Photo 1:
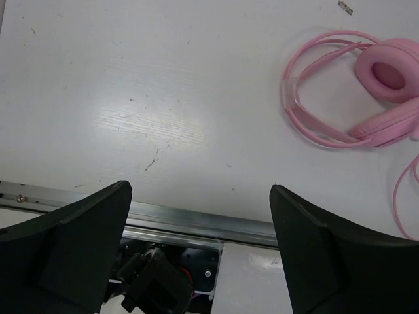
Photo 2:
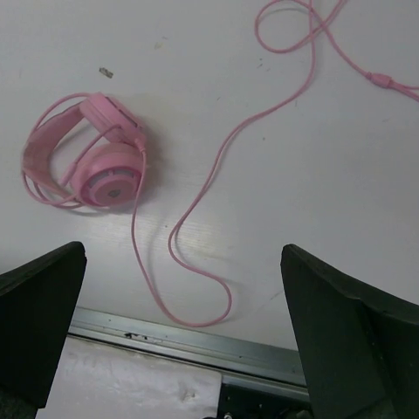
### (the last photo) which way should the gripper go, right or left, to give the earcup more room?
right

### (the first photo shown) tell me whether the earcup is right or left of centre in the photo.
right

